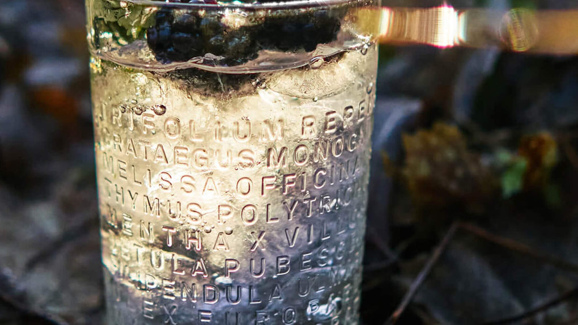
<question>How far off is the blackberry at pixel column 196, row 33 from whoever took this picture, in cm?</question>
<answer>about 26.3 centimetres</answer>
